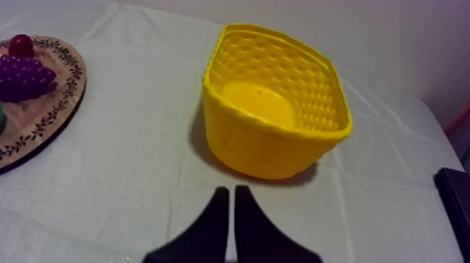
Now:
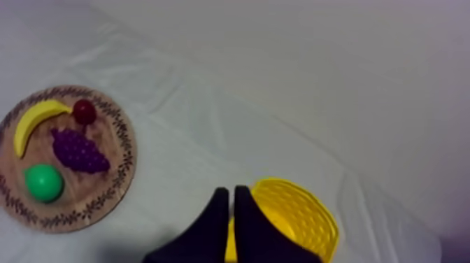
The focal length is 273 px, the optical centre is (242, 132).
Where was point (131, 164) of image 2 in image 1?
[80, 73]
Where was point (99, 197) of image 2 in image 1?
[50, 112]
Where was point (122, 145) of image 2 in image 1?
[66, 63]
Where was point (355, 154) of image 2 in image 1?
[305, 33]
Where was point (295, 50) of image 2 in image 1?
out of view
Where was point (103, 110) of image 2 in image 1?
[40, 46]
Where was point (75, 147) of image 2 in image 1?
[14, 66]
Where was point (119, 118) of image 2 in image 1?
[59, 46]
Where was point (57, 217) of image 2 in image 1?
[1, 151]
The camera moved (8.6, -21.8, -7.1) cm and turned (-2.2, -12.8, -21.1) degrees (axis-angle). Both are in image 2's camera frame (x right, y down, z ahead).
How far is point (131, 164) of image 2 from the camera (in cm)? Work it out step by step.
Match in image 1: (80, 73)
Lens distortion: too large to triangulate
Depth ≈ 44.4 cm
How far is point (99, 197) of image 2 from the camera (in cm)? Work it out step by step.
Match in image 1: (50, 112)
Lens distortion: too large to triangulate
Depth ≈ 39.5 cm
